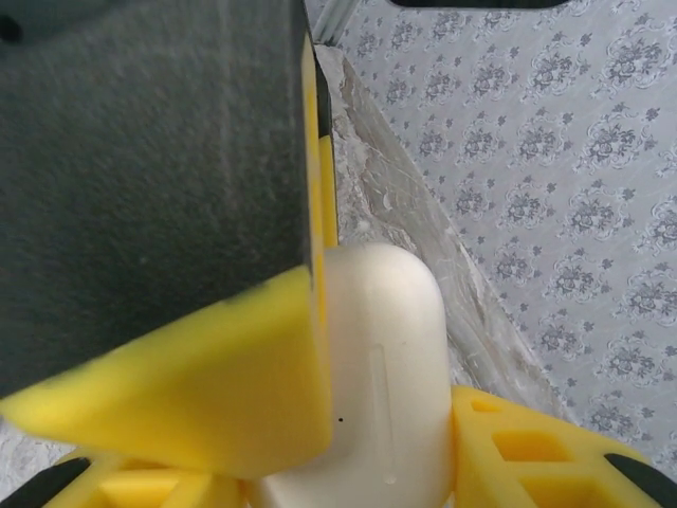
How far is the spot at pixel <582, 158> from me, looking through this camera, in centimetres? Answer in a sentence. Seen from the camera, the spot at pixel <582, 158> lies at a depth of 50.2 centimetres.
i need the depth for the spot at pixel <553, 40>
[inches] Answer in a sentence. Seen from the camera, the spot at pixel <553, 40> lies at a depth of 19.8 inches.
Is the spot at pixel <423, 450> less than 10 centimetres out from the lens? yep
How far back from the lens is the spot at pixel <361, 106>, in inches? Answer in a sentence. From the lens, the spot at pixel <361, 106> is about 27.3 inches away.
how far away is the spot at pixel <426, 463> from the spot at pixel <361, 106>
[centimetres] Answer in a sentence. Measured in 3D, the distance from the spot at pixel <361, 106> to the spot at pixel <426, 463> is 68.3 centimetres.
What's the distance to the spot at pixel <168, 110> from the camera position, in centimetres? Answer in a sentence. The z-distance from the camera to the spot at pixel <168, 110> is 4.8 centimetres.
